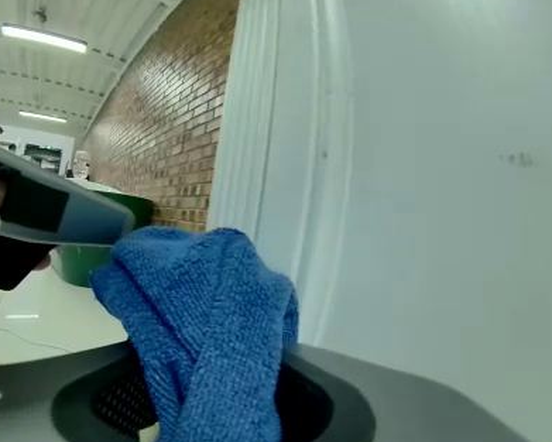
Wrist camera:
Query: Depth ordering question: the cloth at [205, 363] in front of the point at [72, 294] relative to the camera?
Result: Yes.
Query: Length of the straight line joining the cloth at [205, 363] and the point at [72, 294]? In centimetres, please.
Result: 114.6 centimetres.
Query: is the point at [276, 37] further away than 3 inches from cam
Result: Yes.
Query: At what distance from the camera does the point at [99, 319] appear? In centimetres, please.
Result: 57.4 centimetres.
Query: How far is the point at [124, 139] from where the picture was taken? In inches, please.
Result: 67.8 inches.
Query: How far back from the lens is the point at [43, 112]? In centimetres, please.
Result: 263.0 centimetres.
